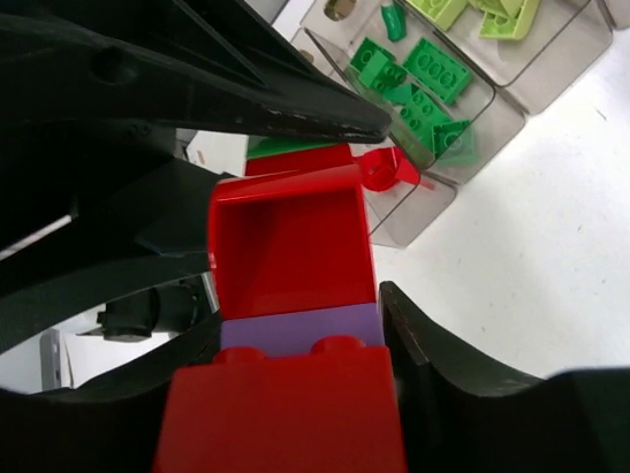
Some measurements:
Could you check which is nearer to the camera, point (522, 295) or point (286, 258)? point (286, 258)
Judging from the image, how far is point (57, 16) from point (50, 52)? 2.0 centimetres
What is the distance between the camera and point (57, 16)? 10.6 centimetres
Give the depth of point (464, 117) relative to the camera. 37.8 centimetres
